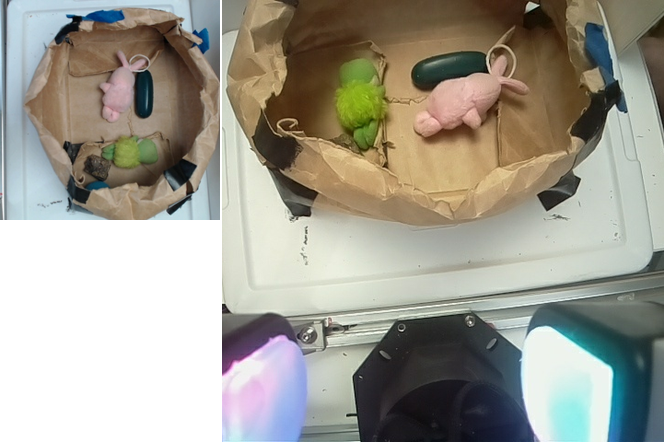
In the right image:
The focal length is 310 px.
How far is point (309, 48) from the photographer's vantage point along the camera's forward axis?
10.99 inches

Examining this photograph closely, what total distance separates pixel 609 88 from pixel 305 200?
9.15 inches

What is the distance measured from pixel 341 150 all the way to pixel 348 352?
209 millimetres

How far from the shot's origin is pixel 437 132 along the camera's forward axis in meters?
0.287

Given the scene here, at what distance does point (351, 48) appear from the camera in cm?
28.3

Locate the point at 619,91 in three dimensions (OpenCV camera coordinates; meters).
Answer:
(0.101, -0.074, 0.178)

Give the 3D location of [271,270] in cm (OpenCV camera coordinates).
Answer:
(-16.2, 4.7, 26.9)

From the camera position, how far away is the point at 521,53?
303 millimetres

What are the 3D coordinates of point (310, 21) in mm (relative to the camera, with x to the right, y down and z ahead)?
(-117, -181, 253)

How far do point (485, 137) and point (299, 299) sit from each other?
9.11 inches

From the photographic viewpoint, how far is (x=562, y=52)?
284mm

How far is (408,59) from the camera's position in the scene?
295mm

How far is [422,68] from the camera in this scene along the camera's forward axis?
0.908 ft

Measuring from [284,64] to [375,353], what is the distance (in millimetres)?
236

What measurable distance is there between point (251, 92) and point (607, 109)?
207 millimetres

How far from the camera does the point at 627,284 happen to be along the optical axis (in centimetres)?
29.5

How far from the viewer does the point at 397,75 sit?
0.954ft

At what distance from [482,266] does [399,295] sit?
8.0cm
